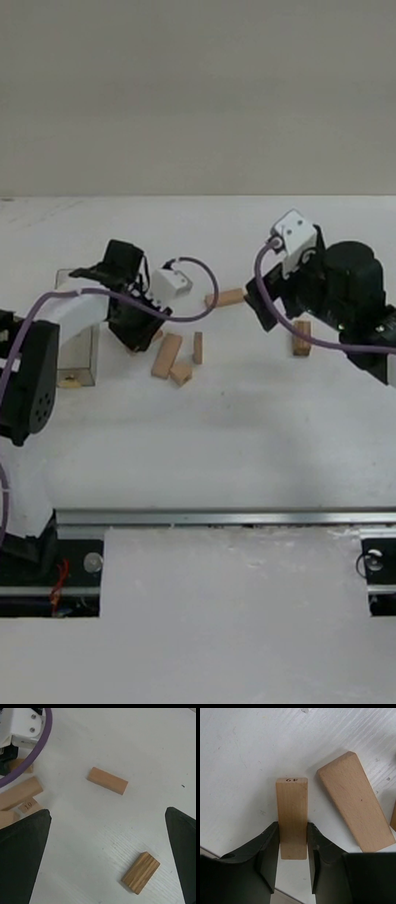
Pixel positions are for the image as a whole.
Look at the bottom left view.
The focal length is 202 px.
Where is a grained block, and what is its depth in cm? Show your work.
Pixel: (140, 872)
Edges: (128, 888), (152, 856)
Apparent size = sqrt((152 - 128)**2 + (888 - 856)**2) = 40 px
Actual size ~ 6.1 cm
Distance = focal length * actual size / apparent size = 202 * 6.1 / 40 = 30.8 cm
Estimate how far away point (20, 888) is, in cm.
10.2
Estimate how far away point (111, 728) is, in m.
0.445
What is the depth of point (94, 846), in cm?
34.6
